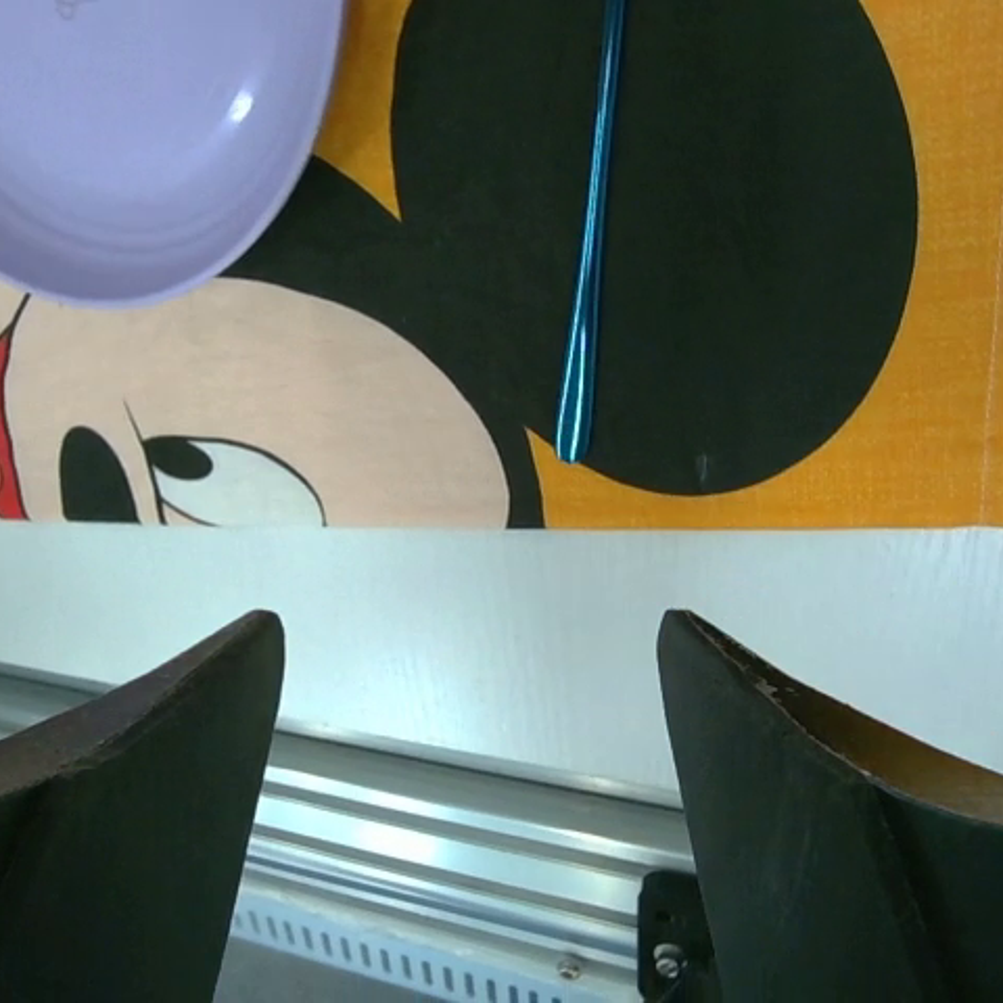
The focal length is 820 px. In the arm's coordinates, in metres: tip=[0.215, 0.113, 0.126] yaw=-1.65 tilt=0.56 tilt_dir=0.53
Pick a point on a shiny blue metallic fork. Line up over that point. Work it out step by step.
Shiny blue metallic fork: pixel (579, 364)
Where the gripper would land: (603, 427)
Error right in the picture ~ -0.008 m
Error up in the picture ~ 0.019 m
Picture right, in the arm's axes = (cos(yaw), sin(yaw)) = (cos(-1.65), sin(-1.65)) = (-0.079, -0.997)
Picture up, in the arm's axes = (-sin(yaw), cos(yaw)) = (0.997, -0.079)
Move = error right * picture right + error up * picture up = -0.008 * (-0.079, -0.997) + 0.019 * (0.997, -0.079) = (0.020, 0.006) m
Target = tip + move = (0.215, 0.113) + (0.020, 0.006) = (0.235, 0.119) m
Length of the move = sqrt(0.020**2 + 0.006**2) = 0.021 m
Lined up before moving (within 0.02 m)? 0.021 >= 0.02, so no
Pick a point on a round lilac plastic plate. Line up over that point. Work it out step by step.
Round lilac plastic plate: pixel (101, 147)
Where the gripper would land: (603, 427)
Error right in the picture ~ -0.169 m
Error up in the picture ~ 0.077 m
Picture right, in the arm's axes = (cos(yaw), sin(yaw)) = (cos(-1.65), sin(-1.65)) = (-0.079, -0.997)
Picture up, in the arm's axes = (-sin(yaw), cos(yaw)) = (0.997, -0.079)
Move = error right * picture right + error up * picture up = -0.169 * (-0.079, -0.997) + 0.077 * (0.997, -0.079) = (0.090, 0.162) m
Target = tip + move = (0.215, 0.113) + (0.090, 0.162) = (0.305, 0.275) m
Length of the move = sqrt(0.090**2 + 0.162**2) = 0.185 m
Lined up before moving (within 0.02 m)? 0.185 >= 0.02, so no
